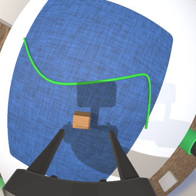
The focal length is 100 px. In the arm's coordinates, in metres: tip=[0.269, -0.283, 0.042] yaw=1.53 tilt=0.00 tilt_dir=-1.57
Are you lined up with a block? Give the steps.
Block: pixel (81, 120)
Spot straight below the gripper: (87, 125)
Gap right in the image ≈ -0.010 m
Gap up in the image ≈ 0.011 m
Image right, in the arm's axes = (cos(yaw), sin(yaw)) = (cos(1.53), sin(1.53)) = (0.041, 0.999)
Image up, in the arm's axes = (-sin(yaw), cos(yaw)) = (-0.999, 0.041)
Move = gap right · image right + gap up · image up = -0.010 · (0.041, 0.999) + 0.011 · (-0.999, 0.041) = (-0.011, -0.010) m
Target = tip + move = (0.269, -0.283) + (-0.011, -0.010) = (0.258, -0.293) m
Length of the move = √((-0.011)² + (-0.010)²) = 0.015 m
Lined up (within 0.02 m)? 0.015 < 0.02, so yes
